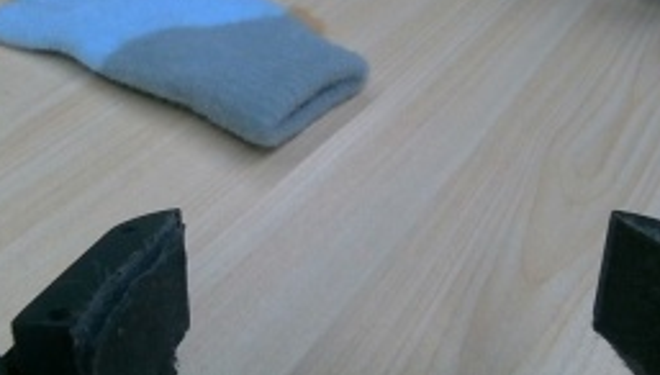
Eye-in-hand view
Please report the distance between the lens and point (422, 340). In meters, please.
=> 0.141 m.
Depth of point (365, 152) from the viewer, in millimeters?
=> 184 mm.
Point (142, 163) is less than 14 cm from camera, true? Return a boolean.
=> False
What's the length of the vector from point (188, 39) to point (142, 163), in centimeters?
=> 4.8 cm.
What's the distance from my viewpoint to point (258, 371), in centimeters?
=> 13.2 cm.
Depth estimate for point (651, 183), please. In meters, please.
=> 0.186 m.
